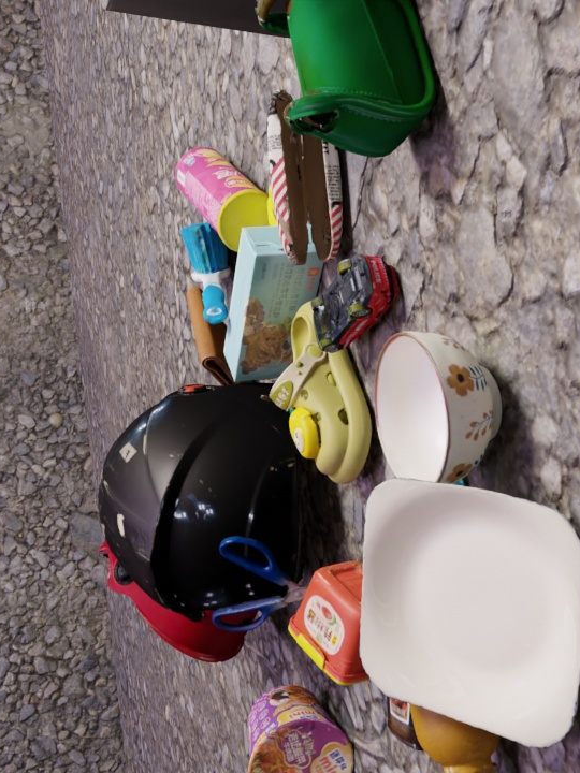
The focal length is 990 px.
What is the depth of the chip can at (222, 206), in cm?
115.4
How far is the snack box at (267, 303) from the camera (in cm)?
102.1
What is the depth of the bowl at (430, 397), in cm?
69.7
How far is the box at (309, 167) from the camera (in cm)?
91.9
